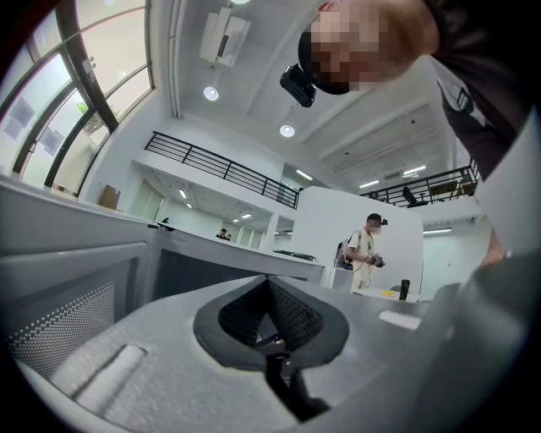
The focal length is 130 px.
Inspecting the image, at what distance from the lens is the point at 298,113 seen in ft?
12.725

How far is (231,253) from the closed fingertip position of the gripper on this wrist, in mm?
107

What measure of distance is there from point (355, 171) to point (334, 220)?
4.145m

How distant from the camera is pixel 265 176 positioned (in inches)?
188.54

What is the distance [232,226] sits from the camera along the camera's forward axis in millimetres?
6036

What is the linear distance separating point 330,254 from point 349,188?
5.174 meters

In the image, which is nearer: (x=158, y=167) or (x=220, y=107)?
(x=158, y=167)

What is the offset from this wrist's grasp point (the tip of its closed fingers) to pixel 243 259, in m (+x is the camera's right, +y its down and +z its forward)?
(-0.051, 0.018, 0.090)

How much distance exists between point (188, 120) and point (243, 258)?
5.899 m

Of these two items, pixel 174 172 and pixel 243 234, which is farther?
pixel 243 234

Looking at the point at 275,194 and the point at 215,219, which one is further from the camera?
the point at 215,219

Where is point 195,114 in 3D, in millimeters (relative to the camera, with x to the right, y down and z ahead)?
(-2882, -3923, 3763)

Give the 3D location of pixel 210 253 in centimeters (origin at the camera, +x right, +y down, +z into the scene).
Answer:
(-9.0, 5.7, 17.7)

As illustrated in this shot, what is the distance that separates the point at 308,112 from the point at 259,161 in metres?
2.589

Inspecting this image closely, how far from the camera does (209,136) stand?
3972 mm

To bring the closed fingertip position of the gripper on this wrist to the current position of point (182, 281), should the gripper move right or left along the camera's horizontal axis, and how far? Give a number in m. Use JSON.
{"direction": "left", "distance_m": 0.136}

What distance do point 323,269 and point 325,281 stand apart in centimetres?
2.7

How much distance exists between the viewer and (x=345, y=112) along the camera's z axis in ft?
10.728

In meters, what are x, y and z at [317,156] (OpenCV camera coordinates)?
(2.292, -2.839, 5.643)

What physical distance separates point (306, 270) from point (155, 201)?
649.1 centimetres

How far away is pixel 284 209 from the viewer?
4849 millimetres

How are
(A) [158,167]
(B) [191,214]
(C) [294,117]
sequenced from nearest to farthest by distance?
(A) [158,167] → (C) [294,117] → (B) [191,214]

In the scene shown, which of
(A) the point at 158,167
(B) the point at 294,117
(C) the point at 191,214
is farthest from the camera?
(C) the point at 191,214

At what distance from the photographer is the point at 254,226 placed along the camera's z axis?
5.943 metres

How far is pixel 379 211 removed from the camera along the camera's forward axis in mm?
2259

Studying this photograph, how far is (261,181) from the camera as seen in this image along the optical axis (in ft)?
15.163

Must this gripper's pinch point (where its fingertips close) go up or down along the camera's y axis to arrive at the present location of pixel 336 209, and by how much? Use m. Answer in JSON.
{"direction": "up", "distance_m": 0.225}
